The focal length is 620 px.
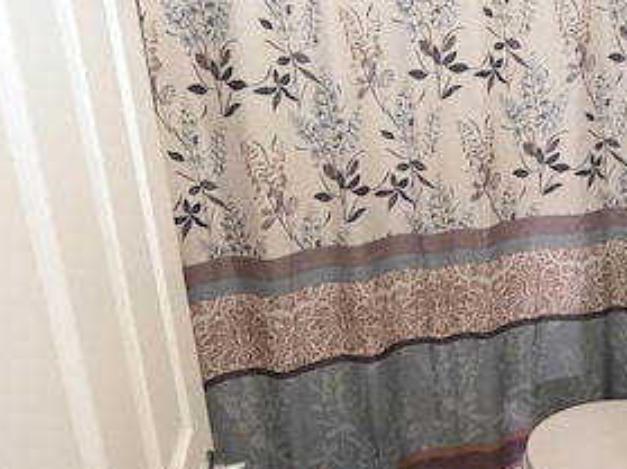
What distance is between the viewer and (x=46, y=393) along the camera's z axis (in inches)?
20.7

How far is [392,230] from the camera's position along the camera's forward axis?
1.76 m

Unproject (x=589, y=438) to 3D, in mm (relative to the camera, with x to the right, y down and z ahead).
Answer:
(743, 547, 1618)

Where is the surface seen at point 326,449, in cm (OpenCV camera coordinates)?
(7, 63, 198)

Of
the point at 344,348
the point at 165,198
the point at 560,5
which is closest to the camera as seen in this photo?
the point at 165,198

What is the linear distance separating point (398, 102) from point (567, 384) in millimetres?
1079

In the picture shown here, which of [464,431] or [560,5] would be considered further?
[464,431]

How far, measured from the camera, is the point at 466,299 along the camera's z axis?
1.84 metres

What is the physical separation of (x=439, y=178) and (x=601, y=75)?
1.82 feet

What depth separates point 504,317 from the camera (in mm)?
1871

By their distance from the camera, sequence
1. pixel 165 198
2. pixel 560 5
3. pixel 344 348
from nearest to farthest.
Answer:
pixel 165 198 < pixel 560 5 < pixel 344 348

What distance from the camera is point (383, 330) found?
73.2 inches

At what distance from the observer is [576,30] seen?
156 cm

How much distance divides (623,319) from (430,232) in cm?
71

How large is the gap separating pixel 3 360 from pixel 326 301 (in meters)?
1.37

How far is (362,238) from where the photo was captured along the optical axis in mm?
1763

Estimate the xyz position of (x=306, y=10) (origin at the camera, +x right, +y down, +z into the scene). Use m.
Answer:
(-0.01, -0.57, 1.57)

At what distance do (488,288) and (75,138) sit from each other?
1.43 metres

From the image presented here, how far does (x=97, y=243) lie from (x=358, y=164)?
1111 millimetres

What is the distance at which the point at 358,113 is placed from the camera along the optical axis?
165cm

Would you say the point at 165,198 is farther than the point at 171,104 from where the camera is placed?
No

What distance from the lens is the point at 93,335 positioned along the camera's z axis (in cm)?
62

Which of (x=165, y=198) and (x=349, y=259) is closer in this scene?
(x=165, y=198)
